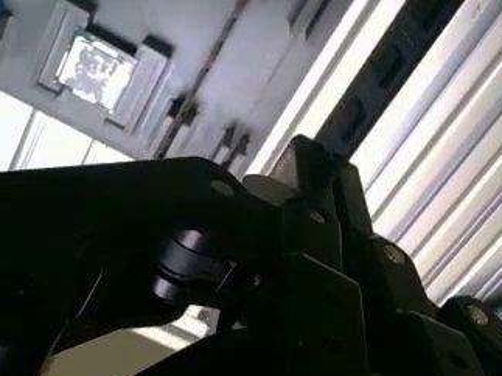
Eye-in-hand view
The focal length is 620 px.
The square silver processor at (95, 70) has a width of 3.7 centimetres.
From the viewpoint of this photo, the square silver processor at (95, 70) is 34.0 centimetres away.
